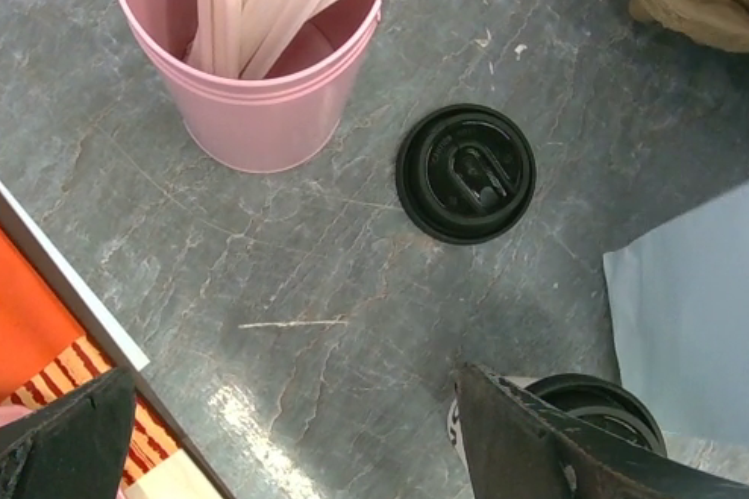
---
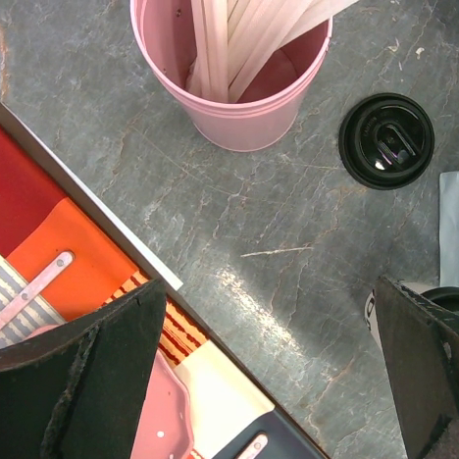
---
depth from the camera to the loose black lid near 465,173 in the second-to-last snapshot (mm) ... 368
